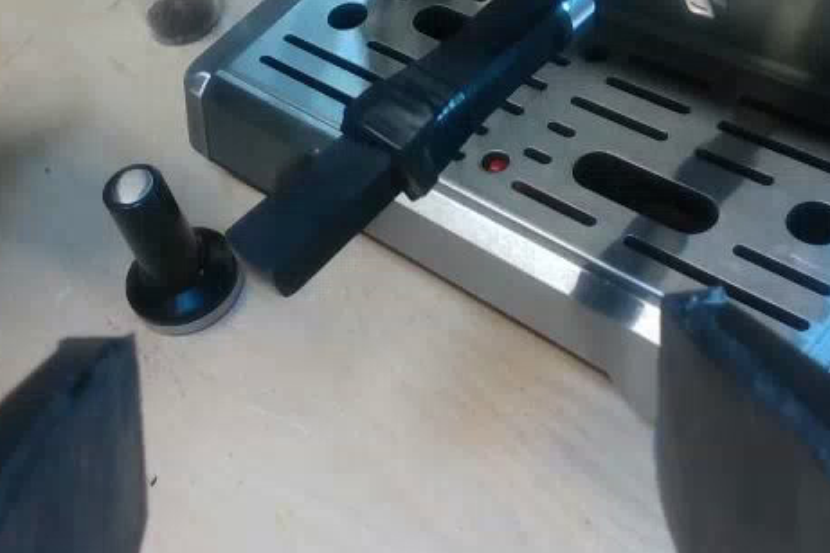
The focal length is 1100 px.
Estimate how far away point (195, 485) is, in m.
0.421
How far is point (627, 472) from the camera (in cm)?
39.0
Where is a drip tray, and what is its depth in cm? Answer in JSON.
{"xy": [643, 172], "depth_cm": 40.7}
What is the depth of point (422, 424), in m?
0.419
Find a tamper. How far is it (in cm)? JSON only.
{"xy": [184, 280], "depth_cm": 46.2}
